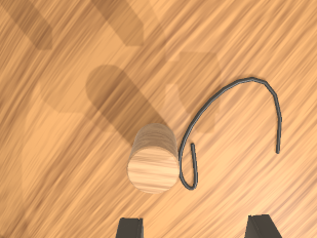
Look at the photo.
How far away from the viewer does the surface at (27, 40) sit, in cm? About 23.8 centimeters.
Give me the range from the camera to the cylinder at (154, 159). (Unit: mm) About 199 millimeters.
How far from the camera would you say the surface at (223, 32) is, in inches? About 9.2 inches.
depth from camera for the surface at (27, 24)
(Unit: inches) About 9.2 inches.
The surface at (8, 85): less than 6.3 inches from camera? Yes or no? No.
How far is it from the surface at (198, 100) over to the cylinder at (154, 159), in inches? About 3.2 inches.
